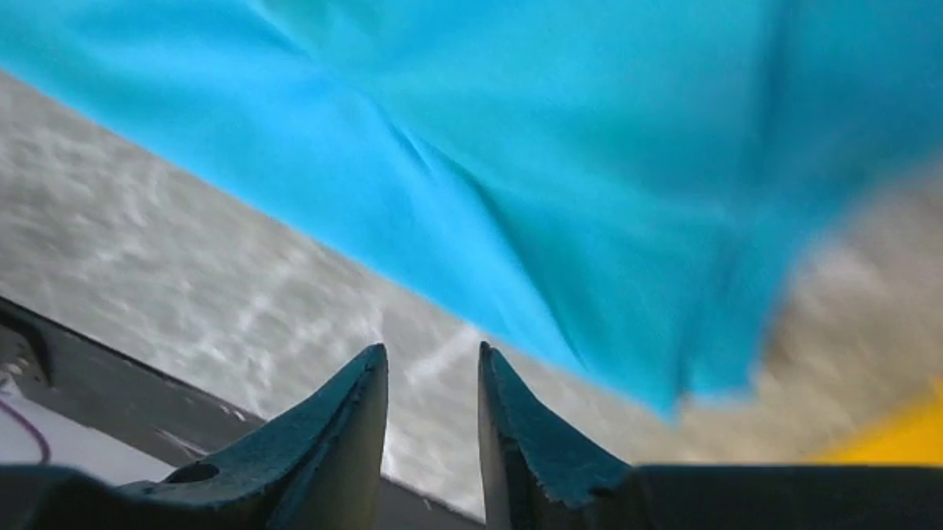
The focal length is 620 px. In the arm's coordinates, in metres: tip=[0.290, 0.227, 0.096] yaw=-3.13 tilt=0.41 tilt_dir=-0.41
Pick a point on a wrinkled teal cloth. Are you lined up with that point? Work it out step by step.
Wrinkled teal cloth: at (582, 123)
Spot straight below the gripper: (524, 195)
Offset right in the picture ~ 0.015 m
Offset up in the picture ~ 0.028 m
Picture right, in the arm's axes = (cos(yaw), sin(yaw)) = (cos(-3.13), sin(-3.13)) = (-1.000, -0.012)
Picture up, in the arm's axes = (-sin(yaw), cos(yaw)) = (0.012, -1.000)
Move = offset right * picture right + offset up * picture up = 0.015 * (-1.000, -0.012) + 0.028 * (0.012, -1.000) = (-0.015, -0.028) m
New position = tip + move = (0.290, 0.227) + (-0.015, -0.028) = (0.275, 0.199) m
Distance to move = sqrt((-0.015)**2 + (-0.028)**2) = 0.032 m
Lined up (within 0.02 m)? 0.032 >= 0.02, so no
